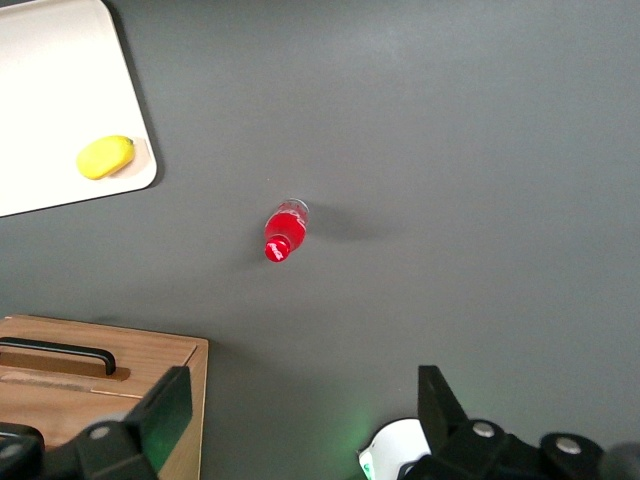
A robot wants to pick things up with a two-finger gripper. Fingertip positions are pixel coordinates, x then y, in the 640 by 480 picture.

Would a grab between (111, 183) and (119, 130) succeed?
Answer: Yes

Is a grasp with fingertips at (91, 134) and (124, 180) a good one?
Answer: Yes

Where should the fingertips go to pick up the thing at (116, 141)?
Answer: [[96, 135], [123, 176]]

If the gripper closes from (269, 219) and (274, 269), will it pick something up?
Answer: Yes

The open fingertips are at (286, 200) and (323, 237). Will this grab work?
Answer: No

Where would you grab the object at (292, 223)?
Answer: [[262, 225], [300, 257]]

